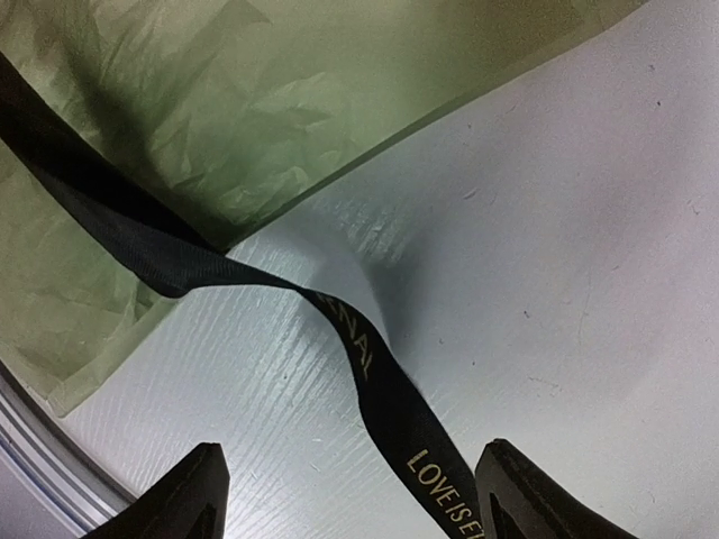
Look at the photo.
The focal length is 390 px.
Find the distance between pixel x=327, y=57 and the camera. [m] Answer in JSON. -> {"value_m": 0.113}
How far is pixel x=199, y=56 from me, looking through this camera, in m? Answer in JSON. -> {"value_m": 0.119}
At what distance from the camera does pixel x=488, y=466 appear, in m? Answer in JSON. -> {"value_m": 0.093}
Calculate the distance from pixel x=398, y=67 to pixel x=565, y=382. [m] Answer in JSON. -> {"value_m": 0.124}
